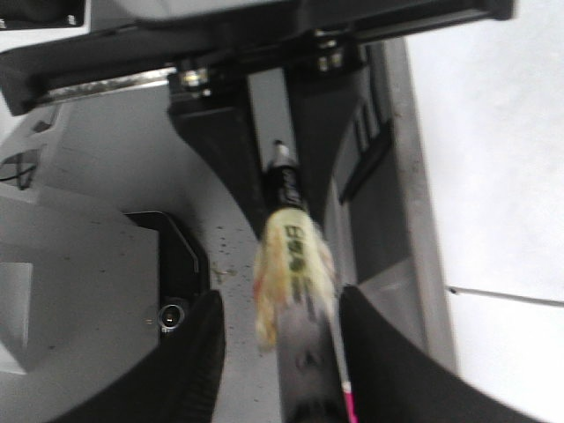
<question>distance camera point <302, 396>
In millimeters, please.</question>
<answer>94 mm.</answer>
<question>Quick one: depth of point <36, 269>? In millimeters, please.</question>
<answer>557 mm.</answer>
<question>Tell me if point <276, 304> is beyond 80 mm from the camera.</question>
<answer>Yes.</answer>
<question>I want to know how far point <104, 81> is from the camera. In millimeters, please.</question>
<answer>135 mm.</answer>
<question>Is point <144, 144> further back in the scene than point <480, 77>?</question>
<answer>Yes.</answer>
<question>Distance of point <528, 306> from the lens? In millimeters, please.</question>
<answer>249 mm.</answer>
